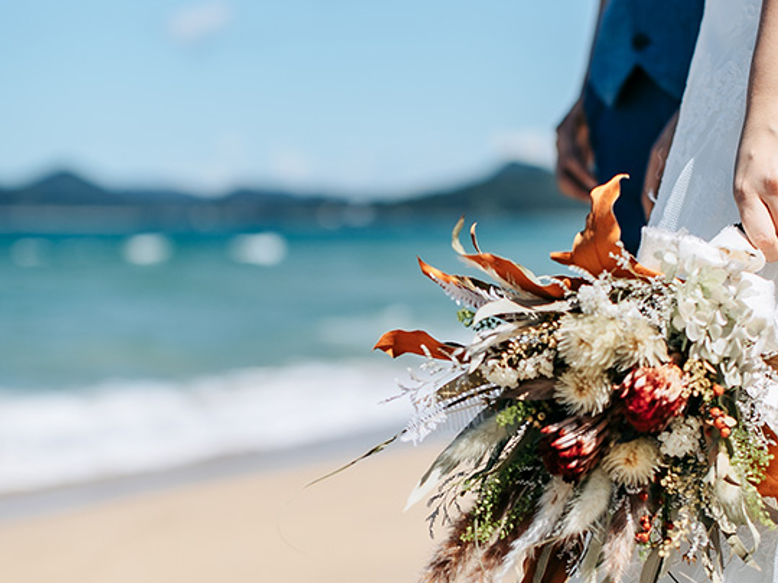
**Measure the straight-line distance from the orange dried leaf near (x=510, y=270) to the bridal bouquet near (x=601, y=422). (in m)**
0.15 m.

**distance from camera to the bridal bouquet near (x=601, y=422) (m)?**
1.34 m.

